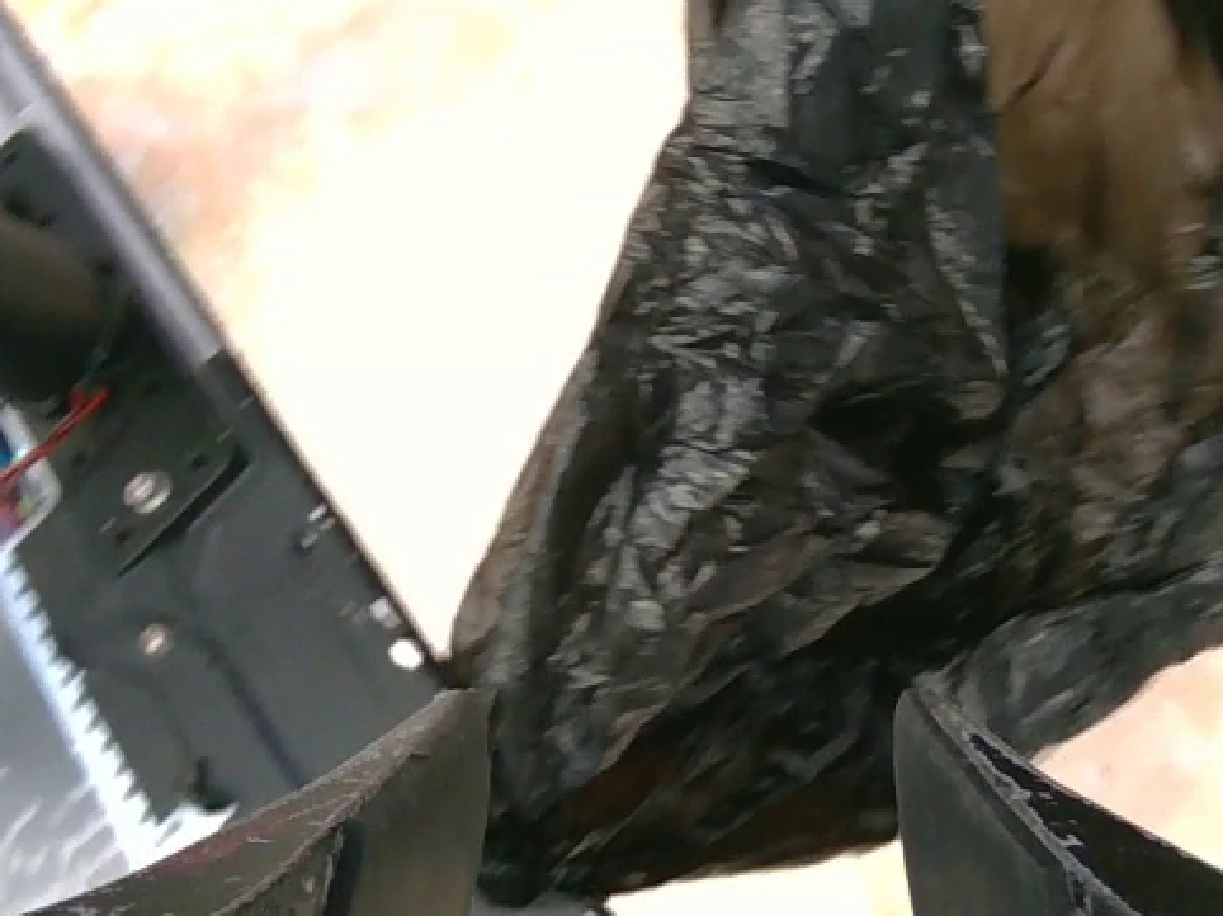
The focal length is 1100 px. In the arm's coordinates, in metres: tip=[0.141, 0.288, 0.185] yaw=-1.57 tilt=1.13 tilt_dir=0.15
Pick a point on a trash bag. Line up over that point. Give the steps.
Trash bag: at (922, 133)
Spot straight below the gripper: (886, 771)
Gap right in the picture ≈ 0.033 m
Gap up in the picture ≈ 0.093 m
Picture right, in the arm's axes = (cos(yaw), sin(yaw)) = (cos(-1.57), sin(-1.57)) = (0.001, -1.000)
Picture up, in the arm's axes = (-sin(yaw), cos(yaw)) = (1.000, 0.001)
Move = gap right × picture right + gap up × picture up = 0.033 × (0.001, -1.000) + 0.093 × (1.000, 0.001) = (0.093, -0.033) m
Goal = tip + move = (0.141, 0.288) + (0.093, -0.033) = (0.234, 0.255) m
Length of the move = √(0.093² + (-0.033)²) = 0.099 m
Already lined up (within 0.02 m)? 0.099 ≥ 0.02, so no
